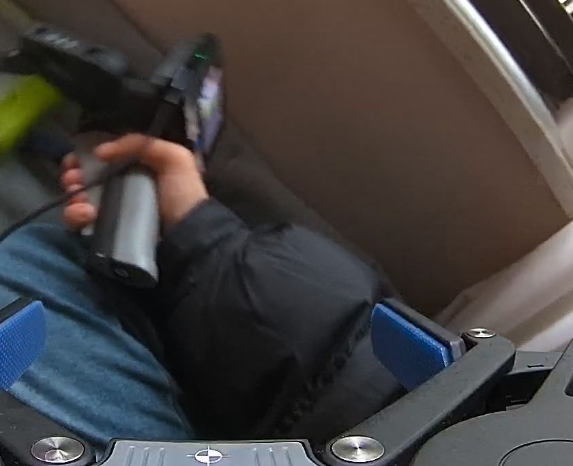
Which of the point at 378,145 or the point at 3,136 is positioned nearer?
the point at 3,136

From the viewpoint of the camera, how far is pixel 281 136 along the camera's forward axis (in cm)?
50.2

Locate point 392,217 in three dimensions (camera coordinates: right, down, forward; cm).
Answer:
(11.1, -1.4, 53.2)

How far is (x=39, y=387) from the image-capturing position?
248mm

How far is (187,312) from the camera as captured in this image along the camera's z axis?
301 millimetres

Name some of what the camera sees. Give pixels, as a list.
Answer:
- dark sleeve [261,273]

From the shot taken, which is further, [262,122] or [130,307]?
[262,122]

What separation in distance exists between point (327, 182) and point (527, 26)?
0.848 ft

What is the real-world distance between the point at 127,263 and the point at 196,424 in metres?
0.112

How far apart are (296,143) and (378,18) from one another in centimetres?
15.3

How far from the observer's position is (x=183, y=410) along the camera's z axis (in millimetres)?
302

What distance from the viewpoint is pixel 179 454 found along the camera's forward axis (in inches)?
2.47

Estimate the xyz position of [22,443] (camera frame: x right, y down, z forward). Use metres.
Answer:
(-0.035, 0.030, 0.060)

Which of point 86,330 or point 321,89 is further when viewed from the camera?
point 321,89

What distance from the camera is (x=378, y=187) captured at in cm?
51.2

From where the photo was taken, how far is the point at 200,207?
31.8 cm

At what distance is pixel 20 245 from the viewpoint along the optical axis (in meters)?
0.298

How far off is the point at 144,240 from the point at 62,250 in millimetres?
57
